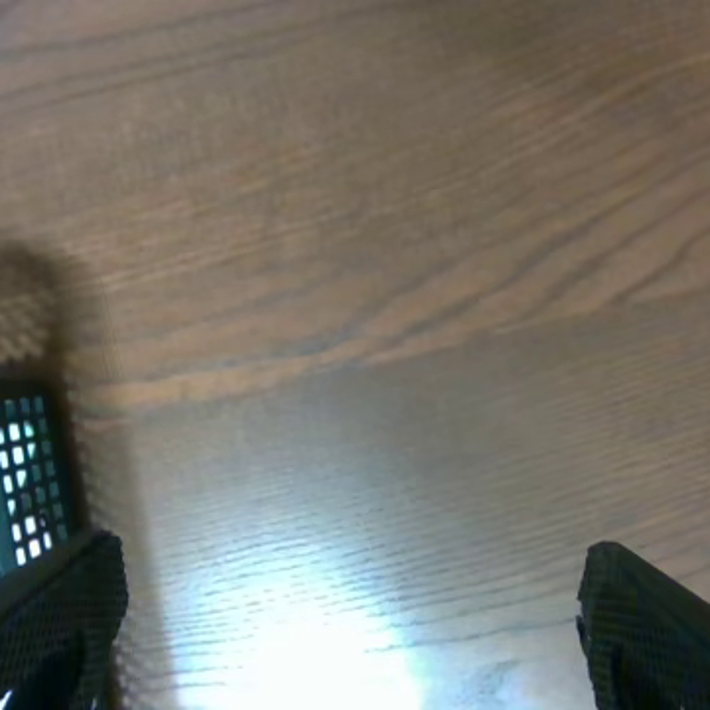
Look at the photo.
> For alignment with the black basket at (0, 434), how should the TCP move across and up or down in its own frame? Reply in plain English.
To center the black basket at (0, 434) on the tool axis, the gripper moves 17.3 centimeters left and 9.7 centimeters down.
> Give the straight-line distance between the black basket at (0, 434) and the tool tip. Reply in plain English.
The black basket at (0, 434) lies roughly 27.9 centimeters from the fingertips.
